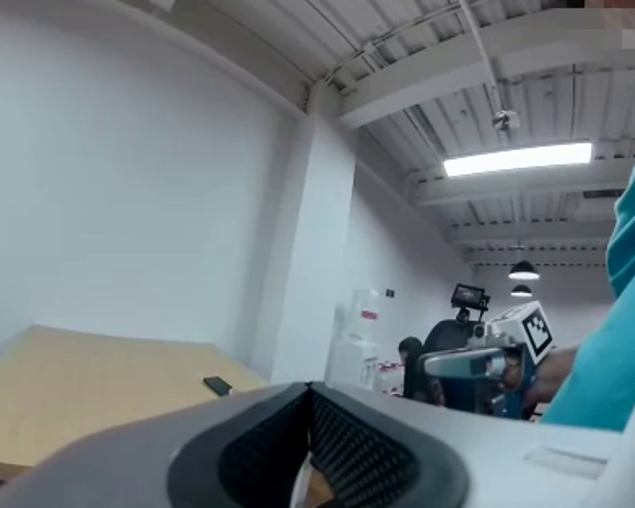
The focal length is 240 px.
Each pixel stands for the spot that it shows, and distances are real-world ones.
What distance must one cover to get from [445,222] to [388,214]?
2214 millimetres

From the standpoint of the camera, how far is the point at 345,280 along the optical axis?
7.703 feet

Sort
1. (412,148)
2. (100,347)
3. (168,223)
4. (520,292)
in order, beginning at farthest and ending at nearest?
(520,292), (412,148), (168,223), (100,347)

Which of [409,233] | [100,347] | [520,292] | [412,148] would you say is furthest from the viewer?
[520,292]

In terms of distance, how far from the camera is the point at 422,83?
4.604 ft

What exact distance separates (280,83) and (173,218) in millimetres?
1338

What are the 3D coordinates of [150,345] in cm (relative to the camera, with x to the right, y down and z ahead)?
(-82.4, 45.4, 101.4)

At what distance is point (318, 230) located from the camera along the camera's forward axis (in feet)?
5.665

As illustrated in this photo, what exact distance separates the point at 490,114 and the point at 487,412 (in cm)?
260.1

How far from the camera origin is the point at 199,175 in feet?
4.406

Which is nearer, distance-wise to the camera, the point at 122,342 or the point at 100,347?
the point at 100,347

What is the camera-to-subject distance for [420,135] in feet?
7.912

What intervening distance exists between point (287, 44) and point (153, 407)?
231.4 cm

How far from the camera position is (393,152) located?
2.776m

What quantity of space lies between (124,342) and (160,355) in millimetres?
231

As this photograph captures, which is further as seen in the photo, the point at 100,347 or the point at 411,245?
the point at 411,245

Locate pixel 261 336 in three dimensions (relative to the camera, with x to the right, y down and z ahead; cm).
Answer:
(-37.1, 54.9, 155.3)

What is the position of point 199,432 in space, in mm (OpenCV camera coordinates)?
(-37, 57, 62)

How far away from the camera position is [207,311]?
1367mm

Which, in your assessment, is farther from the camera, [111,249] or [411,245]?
[411,245]

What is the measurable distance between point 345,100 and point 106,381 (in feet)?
7.692

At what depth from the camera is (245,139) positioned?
61.54 inches

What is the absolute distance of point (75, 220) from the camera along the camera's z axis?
877 millimetres
